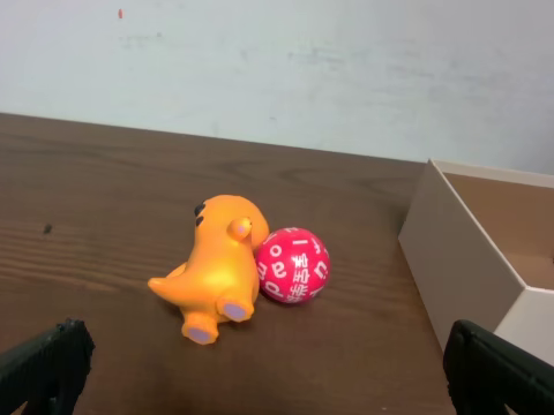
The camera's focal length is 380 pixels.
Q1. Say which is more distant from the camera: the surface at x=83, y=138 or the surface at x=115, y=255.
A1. The surface at x=83, y=138.

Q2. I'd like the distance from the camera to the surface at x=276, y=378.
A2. 265 millimeters.

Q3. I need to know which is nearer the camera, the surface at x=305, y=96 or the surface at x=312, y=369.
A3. The surface at x=312, y=369.

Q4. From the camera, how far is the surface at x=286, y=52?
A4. 538 millimeters.

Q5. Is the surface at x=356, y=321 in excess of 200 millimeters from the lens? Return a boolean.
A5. True

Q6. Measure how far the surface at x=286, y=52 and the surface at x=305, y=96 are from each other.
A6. 70 millimeters.

